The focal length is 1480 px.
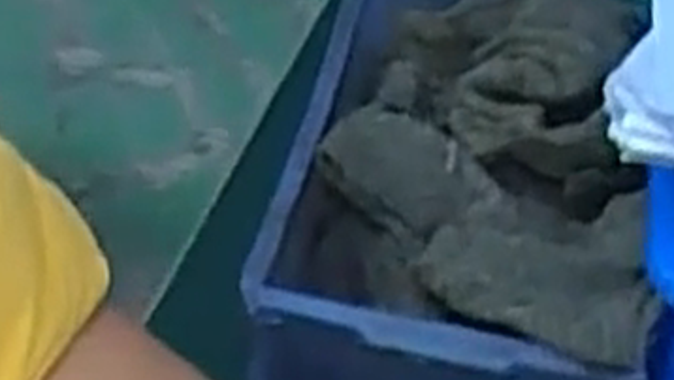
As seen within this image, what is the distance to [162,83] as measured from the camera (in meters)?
1.694

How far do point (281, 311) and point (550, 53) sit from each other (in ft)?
0.368

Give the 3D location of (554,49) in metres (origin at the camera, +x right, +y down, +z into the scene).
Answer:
(0.058, -0.038, 0.402)

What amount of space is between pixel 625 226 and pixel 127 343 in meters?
0.119

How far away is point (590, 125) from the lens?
1.238 ft

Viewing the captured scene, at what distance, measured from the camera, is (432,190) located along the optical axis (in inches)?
15.11

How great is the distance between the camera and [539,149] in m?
0.381

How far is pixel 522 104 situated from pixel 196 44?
146.2 cm

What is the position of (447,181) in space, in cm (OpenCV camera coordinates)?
(2.8, -0.2, 38.4)

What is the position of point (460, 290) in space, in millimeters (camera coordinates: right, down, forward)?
(29, 24, 358)

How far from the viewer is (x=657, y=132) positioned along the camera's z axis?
30.2 cm

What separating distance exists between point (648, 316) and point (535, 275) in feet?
0.122

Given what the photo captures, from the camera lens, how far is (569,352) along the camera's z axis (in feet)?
1.086

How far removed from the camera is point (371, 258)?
0.396 meters

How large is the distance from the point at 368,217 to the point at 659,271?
93mm

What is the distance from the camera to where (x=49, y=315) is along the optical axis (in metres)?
0.271

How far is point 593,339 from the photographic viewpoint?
0.328 m
